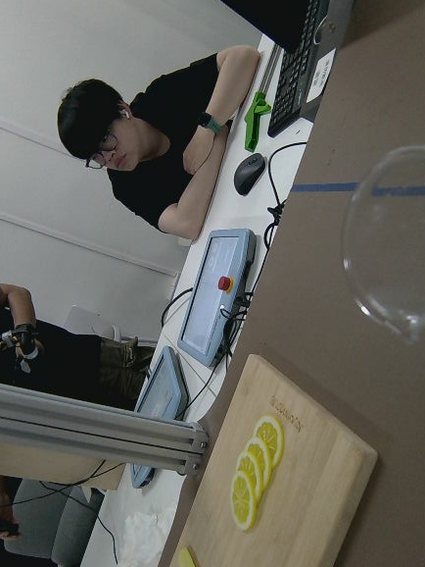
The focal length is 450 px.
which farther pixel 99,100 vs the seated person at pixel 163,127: the seated person at pixel 163,127
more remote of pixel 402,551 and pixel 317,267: pixel 317,267
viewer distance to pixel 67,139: 109.9 cm
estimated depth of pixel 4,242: 229.4 cm
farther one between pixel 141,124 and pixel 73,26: pixel 73,26
